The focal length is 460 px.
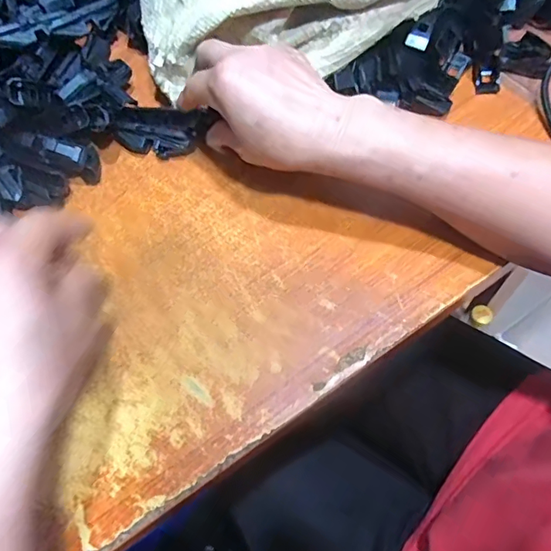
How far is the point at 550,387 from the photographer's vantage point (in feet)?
1.53

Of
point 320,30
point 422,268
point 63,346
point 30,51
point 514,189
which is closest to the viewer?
point 63,346

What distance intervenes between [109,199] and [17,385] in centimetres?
22.8

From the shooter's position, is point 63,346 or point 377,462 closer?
point 63,346

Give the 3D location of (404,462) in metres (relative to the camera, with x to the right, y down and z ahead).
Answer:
(0.137, 0.198, 0.492)

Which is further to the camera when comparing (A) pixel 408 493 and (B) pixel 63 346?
(A) pixel 408 493

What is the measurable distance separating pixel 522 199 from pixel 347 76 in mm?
191

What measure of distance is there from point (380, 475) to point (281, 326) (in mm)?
243

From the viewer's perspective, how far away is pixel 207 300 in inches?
13.27

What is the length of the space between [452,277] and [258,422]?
0.539 ft

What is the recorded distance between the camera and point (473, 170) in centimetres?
27.6

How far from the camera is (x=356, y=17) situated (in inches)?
14.11

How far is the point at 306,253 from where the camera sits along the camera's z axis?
1.132ft

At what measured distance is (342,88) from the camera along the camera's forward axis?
15.46 inches

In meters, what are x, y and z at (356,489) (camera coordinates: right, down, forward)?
(0.079, 0.207, 0.450)

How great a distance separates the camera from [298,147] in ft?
0.97

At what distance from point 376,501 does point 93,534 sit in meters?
0.27

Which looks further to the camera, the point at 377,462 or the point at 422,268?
the point at 377,462

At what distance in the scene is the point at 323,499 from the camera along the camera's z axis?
0.43m

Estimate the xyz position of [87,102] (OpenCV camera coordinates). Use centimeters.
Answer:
(-16.0, -14.7, 39.4)

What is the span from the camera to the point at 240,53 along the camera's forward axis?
1.000ft

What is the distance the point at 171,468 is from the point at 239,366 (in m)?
0.07

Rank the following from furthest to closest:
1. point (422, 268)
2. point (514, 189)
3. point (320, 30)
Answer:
point (320, 30)
point (422, 268)
point (514, 189)
